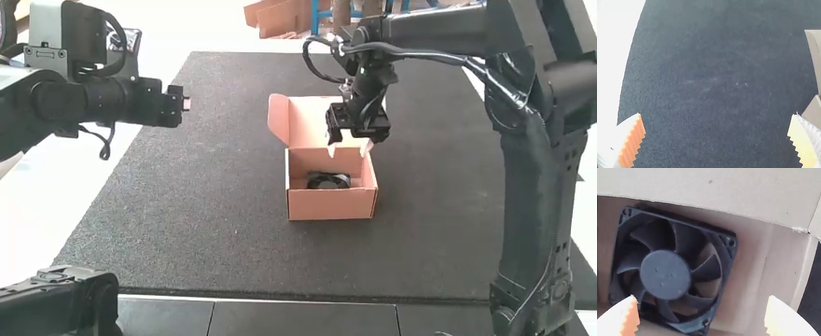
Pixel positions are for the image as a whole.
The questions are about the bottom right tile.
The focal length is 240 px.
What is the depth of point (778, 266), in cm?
16.6
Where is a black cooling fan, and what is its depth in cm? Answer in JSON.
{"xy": [671, 278], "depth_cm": 19.1}
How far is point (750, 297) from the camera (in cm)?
22.0
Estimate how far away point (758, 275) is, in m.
0.212
